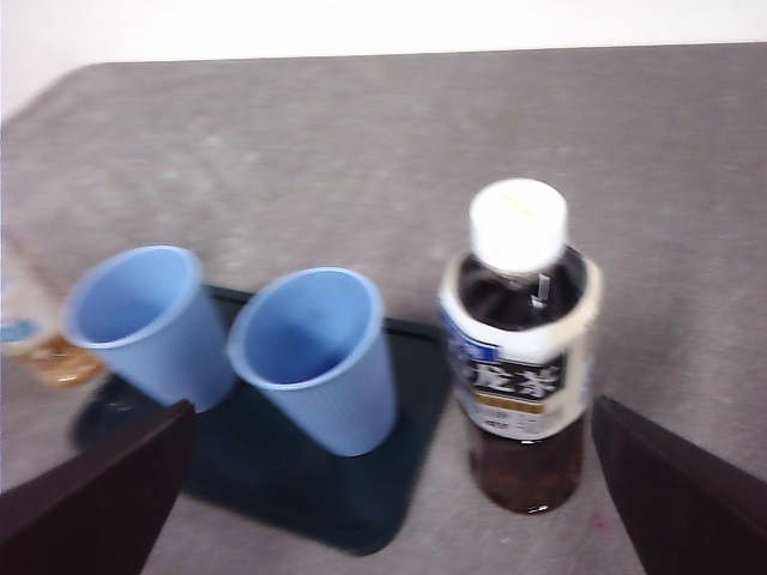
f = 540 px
(1) In a per-half count of items, which half's total, right or left, does the bottle near (x=520, y=298) not add to?
Solution: Left.
(2) To get the tray near (x=254, y=466) out of the picture by the shortest sideways route, do I slide it left or right?
Solution: Left.
(3) Suppose the picture were reflected as in a mirror. Where would the gripper sit relative to the bottle near (x=520, y=298), left or right?
Solution: Right.
